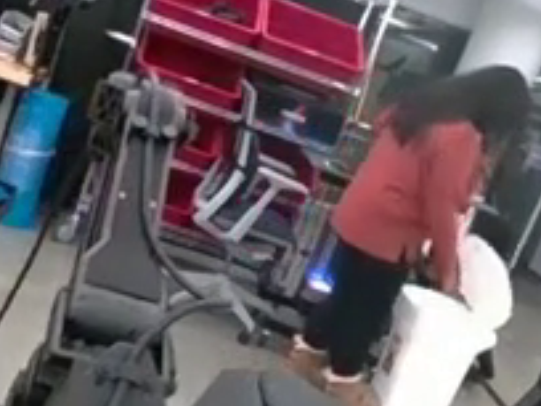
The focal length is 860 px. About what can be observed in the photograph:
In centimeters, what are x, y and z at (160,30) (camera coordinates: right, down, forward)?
(-55.4, -84.6, 427.7)

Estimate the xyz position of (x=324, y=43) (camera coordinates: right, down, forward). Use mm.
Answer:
(252, -772, 4319)

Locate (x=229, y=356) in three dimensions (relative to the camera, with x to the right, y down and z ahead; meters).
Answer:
(-0.186, 0.673, 3.714)

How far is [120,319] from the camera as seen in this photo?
53.9 centimetres

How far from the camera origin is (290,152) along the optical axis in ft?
13.835

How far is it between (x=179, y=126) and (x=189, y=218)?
11.506ft

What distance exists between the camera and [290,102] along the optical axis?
4.291 meters

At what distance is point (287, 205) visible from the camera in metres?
4.208

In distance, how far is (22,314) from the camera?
3.321m

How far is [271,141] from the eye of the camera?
422.1 cm

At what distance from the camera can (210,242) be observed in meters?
4.180

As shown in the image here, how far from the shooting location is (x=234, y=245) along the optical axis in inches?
164.92

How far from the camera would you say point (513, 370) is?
431.8 centimetres
